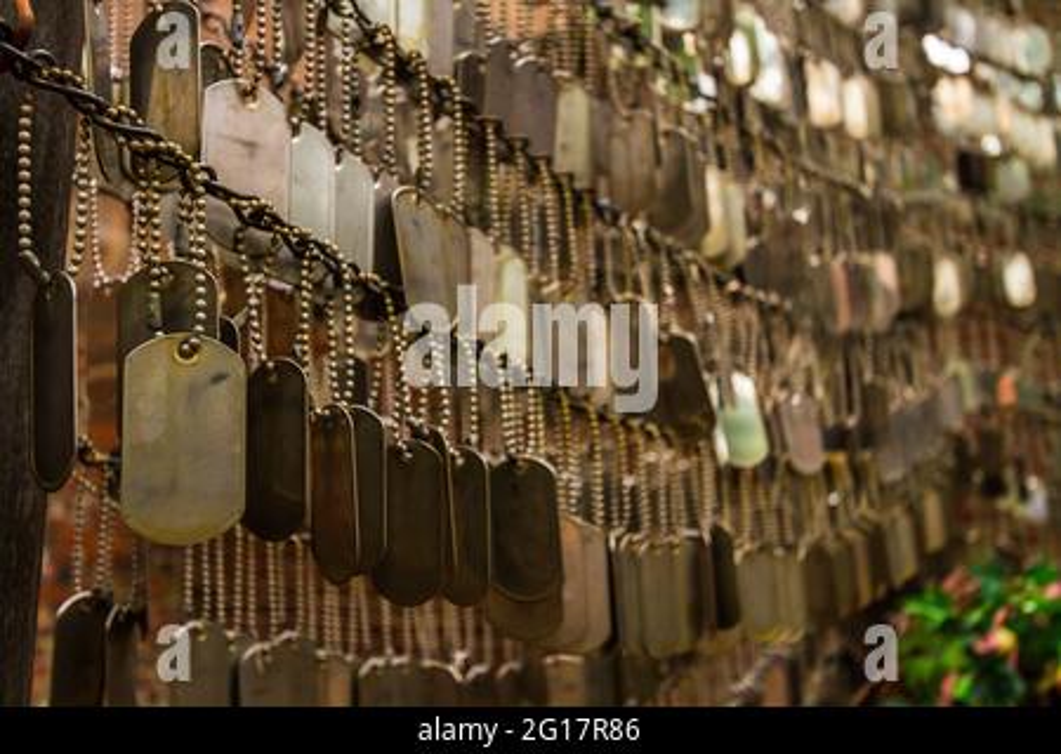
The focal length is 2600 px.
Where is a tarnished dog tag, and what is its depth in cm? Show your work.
Pixel: (55, 382)
Opposite edges: (53, 491), (57, 274)
Size in pixels = √((57 − 53)² + (491 − 274)²) = 217 px
Physical size ≈ 5.1 cm
Depth = focal length × physical size ÷ size in pixels = 2600 × 5.1 ÷ 217 = 61.1 cm
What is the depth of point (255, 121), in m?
0.696
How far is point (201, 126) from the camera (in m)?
0.673
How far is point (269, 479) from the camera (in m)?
0.661
